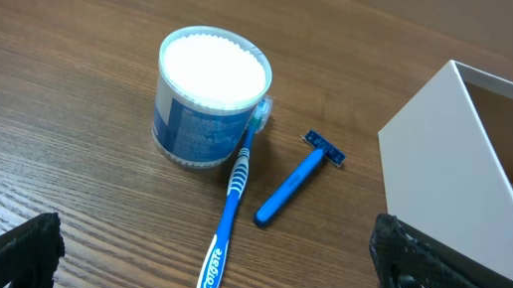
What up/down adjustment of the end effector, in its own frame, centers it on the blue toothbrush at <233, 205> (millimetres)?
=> For the arm to point straight at the blue toothbrush at <233, 205>, its up/down shift in the tool frame is 94 millimetres down.
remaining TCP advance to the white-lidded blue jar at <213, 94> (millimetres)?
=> 130 millimetres or so.
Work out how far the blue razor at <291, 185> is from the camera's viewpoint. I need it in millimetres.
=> The blue razor at <291, 185> sits about 263 millimetres away.
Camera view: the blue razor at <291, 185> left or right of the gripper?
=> The answer is right.
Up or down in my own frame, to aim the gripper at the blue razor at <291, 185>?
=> In gripper coordinates, the vertical direction toward the blue razor at <291, 185> is down.
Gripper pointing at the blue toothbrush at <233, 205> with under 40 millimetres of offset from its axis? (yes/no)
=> No
